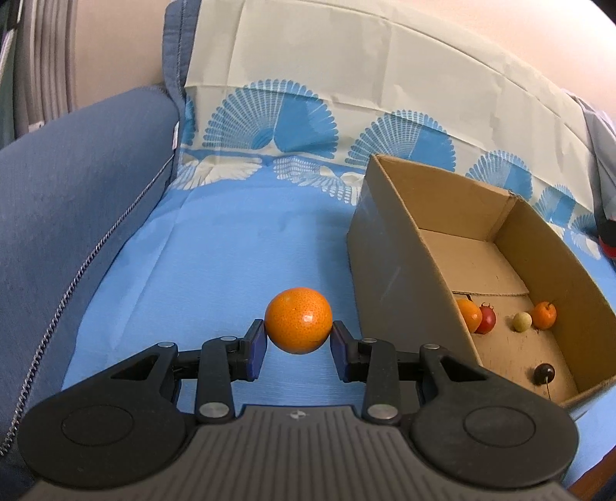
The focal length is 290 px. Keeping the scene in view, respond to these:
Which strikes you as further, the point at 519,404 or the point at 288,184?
the point at 288,184

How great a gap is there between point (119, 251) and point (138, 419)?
1.196 feet

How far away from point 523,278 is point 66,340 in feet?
2.010

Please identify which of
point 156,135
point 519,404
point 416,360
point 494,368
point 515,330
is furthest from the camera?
point 156,135

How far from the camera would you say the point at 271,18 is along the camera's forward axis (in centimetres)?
42.5

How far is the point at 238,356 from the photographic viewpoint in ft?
0.336

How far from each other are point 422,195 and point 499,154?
0.426 meters

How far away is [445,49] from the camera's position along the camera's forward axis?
0.458 meters

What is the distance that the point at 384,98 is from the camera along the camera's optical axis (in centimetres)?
51.8

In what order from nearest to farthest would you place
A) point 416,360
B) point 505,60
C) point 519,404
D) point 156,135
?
1. point 519,404
2. point 416,360
3. point 156,135
4. point 505,60

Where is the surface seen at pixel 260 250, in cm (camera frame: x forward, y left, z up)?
(37.4, 5.2, 1.1)

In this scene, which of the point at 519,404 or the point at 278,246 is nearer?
the point at 519,404

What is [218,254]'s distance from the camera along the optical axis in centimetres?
35.7

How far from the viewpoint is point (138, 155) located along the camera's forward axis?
0.356 meters

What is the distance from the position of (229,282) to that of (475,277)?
1.100 ft

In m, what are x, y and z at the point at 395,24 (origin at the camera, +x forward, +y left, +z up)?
(0.435, -0.205, 0.503)

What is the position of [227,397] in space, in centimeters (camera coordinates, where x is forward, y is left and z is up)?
(6.7, 1.9, -3.6)

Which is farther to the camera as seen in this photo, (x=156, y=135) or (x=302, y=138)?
(x=302, y=138)

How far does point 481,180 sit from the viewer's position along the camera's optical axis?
0.614 m

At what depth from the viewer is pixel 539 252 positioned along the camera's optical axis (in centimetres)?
32.7

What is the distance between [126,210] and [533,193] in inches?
38.72

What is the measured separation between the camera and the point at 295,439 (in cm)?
5.0

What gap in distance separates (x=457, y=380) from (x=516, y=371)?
271mm
